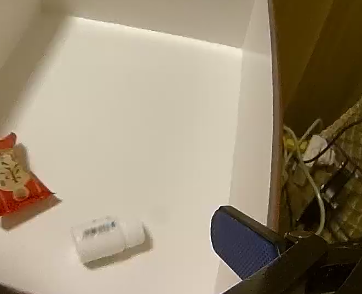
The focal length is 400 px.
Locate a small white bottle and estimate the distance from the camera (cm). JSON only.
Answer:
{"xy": [106, 235], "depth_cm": 27.7}

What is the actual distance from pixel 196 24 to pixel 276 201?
279 millimetres

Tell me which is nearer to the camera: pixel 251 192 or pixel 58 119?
pixel 251 192

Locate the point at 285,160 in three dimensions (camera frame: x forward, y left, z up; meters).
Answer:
(0.784, -0.207, -0.028)

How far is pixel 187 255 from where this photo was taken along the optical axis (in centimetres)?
30.6

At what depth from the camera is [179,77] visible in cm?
41.8

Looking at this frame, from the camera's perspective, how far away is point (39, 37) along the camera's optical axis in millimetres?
422

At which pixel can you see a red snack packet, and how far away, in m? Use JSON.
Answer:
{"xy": [9, 174], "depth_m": 0.290}

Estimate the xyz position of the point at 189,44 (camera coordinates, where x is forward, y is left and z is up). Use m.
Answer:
(0.451, -0.012, 0.113)

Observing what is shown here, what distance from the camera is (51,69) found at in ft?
1.303

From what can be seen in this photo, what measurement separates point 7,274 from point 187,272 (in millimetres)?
132

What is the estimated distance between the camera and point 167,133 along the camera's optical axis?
1.221ft

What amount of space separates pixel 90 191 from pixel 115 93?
0.366ft

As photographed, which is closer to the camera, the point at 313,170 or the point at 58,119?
the point at 58,119

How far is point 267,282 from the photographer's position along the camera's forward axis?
0.078 metres

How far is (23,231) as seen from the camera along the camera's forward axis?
0.959 ft

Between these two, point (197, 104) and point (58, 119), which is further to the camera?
point (197, 104)

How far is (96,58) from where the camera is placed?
41.6 centimetres

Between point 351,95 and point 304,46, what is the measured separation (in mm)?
190
